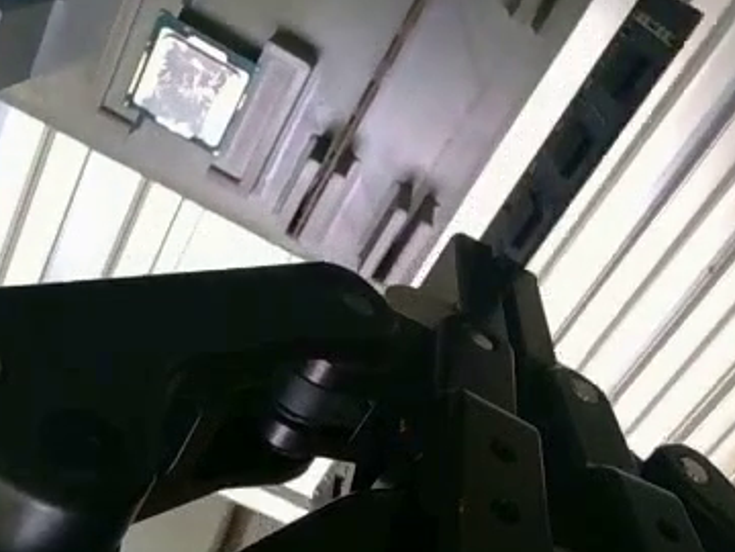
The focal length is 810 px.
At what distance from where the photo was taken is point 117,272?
1.142 ft

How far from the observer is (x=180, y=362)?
87 mm

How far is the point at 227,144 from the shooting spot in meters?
0.300

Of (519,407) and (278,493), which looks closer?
(519,407)

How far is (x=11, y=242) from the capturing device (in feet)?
1.139

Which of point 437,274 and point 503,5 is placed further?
point 503,5

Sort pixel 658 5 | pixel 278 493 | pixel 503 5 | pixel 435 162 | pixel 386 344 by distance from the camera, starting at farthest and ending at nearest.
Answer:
pixel 278 493 > pixel 435 162 > pixel 503 5 > pixel 658 5 > pixel 386 344

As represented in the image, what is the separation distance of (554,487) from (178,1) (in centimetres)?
23.1

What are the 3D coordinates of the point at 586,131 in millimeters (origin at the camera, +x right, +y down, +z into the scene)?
(37, -24, 135)

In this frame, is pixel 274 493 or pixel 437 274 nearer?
pixel 437 274

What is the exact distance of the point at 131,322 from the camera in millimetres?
90

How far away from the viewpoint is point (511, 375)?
0.111 metres

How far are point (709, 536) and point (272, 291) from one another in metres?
0.064

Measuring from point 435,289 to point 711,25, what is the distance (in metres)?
0.197

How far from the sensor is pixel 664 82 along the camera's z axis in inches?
11.38

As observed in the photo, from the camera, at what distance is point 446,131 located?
0.297 meters

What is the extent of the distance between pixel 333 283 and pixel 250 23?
20.1 cm

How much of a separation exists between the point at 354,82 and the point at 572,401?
201 millimetres

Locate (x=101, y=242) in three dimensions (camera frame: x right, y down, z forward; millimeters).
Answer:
(-107, -13, 342)

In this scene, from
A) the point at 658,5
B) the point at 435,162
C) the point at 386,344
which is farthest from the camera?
the point at 435,162

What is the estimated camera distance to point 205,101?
293 millimetres

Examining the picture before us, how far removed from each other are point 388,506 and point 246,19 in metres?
0.238

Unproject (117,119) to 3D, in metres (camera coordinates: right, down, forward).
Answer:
(-0.089, -0.055, 0.302)
